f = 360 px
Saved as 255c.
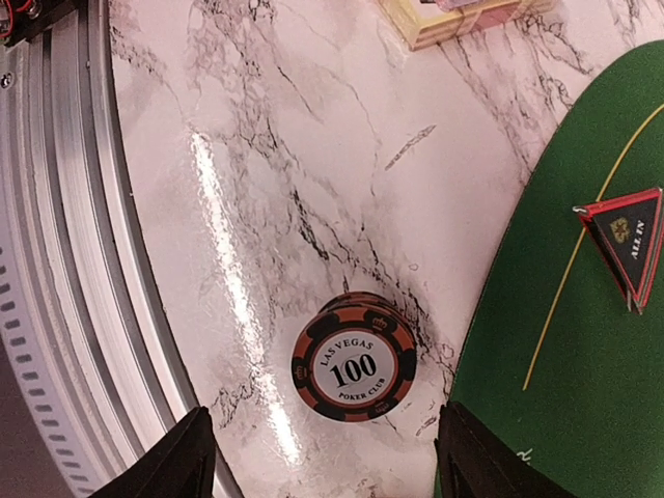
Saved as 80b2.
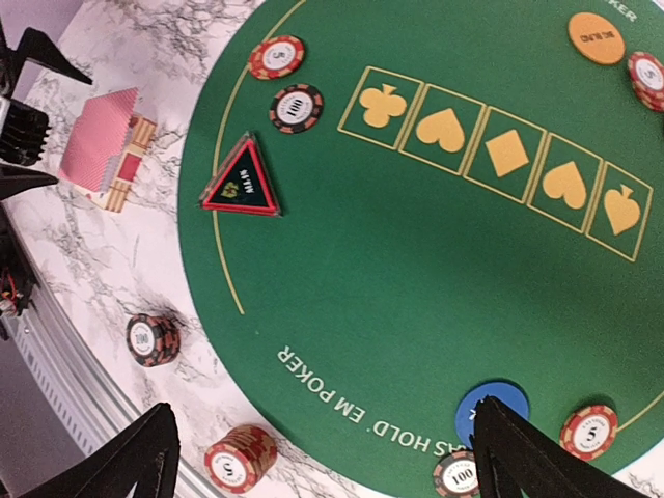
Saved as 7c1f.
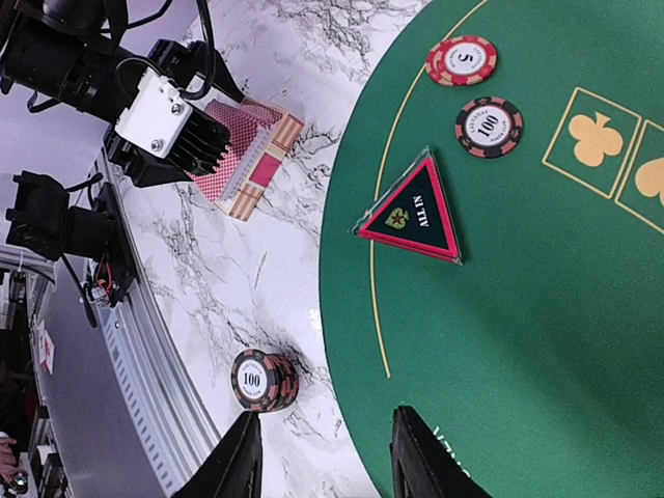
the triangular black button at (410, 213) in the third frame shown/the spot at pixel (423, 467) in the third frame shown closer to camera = spot at pixel (423, 467) in the third frame shown
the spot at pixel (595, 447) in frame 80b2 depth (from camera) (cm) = 15.9
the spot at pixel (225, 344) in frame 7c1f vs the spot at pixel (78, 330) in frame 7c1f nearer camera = spot at pixel (225, 344) in frame 7c1f
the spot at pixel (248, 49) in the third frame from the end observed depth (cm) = 13.8
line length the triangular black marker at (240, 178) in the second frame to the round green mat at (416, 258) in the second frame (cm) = 13.6
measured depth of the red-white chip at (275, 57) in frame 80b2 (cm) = 25.2
